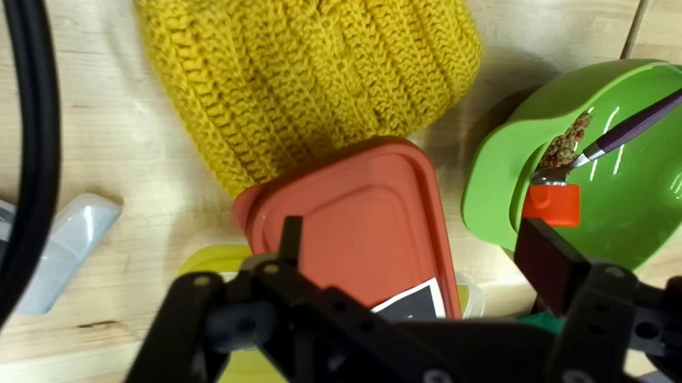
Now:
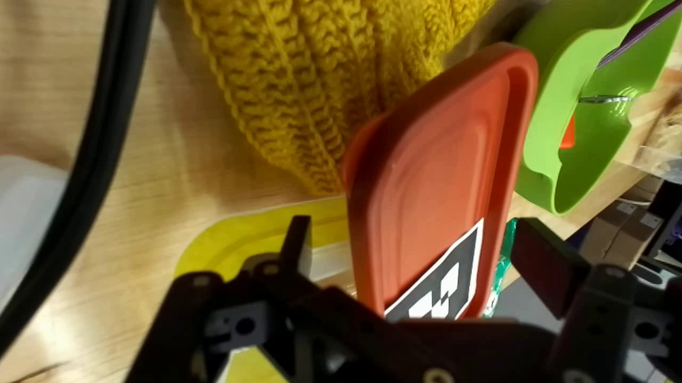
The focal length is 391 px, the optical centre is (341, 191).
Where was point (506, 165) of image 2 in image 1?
[434, 233]
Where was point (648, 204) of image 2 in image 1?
out of view
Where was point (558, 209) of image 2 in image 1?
hidden
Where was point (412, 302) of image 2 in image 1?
hidden
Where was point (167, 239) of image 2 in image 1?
[181, 254]
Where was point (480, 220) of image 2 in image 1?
[432, 279]
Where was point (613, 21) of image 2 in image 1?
[563, 110]
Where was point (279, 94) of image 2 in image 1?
[229, 167]
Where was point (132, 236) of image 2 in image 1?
[158, 248]
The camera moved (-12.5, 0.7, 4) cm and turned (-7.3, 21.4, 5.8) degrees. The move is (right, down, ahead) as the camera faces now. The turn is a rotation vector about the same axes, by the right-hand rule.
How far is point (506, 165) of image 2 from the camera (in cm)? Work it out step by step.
Same point in image 1: (434, 233)
Lens distortion: small
Without the rotation = (434, 233) rotated by (7.3, -21.4, -5.8) degrees = (287, 180)
Shift in x = 287 − 506 = -219 px
Pixels from centre = 287 − 341 = -54 px
Depth = (focal length × move right − pixels from centre × move ahead) / shift = (391 × (-12.5) − (-54) × 4) / (-219) = (-4887.5 − (-216)) / (-219) = -4671.5 / (-219) = 21.3 cm
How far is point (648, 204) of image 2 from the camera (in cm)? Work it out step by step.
Same point in image 1: out of view, so can't triangulate
Depth ≈ 190.5 cm
